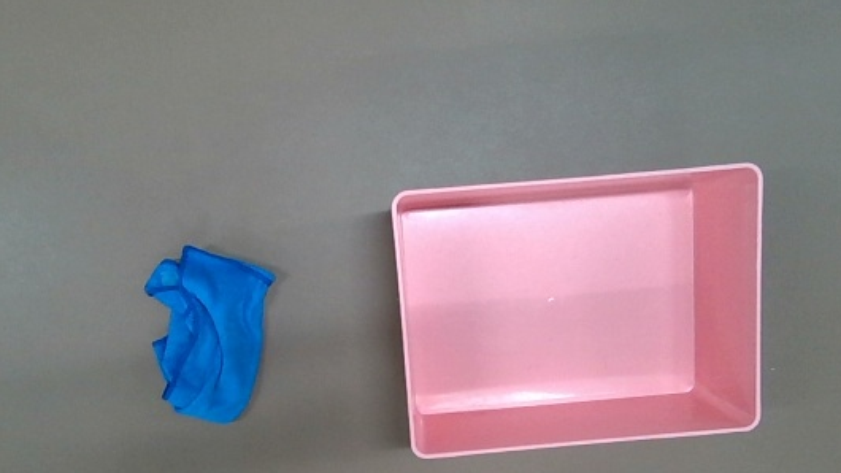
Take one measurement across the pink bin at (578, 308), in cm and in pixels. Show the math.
Real size ~ 33.1 cm
Edges: (402, 325), (758, 297)
Size in the image = sqrt((758 - 402)**2 + (325 - 297)**2) = 357 px
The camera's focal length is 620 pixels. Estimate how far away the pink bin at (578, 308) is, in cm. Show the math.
Distance = focal length * real size / size in the image = 620 * 33.1 / 357 = 57.5 cm
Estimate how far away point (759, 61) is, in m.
0.599
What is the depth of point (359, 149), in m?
0.613
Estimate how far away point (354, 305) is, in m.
0.637
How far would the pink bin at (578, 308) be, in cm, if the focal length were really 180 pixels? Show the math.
Distance = focal length * real size / size in the image = 180 * 33.1 / 357 = 16.7 cm
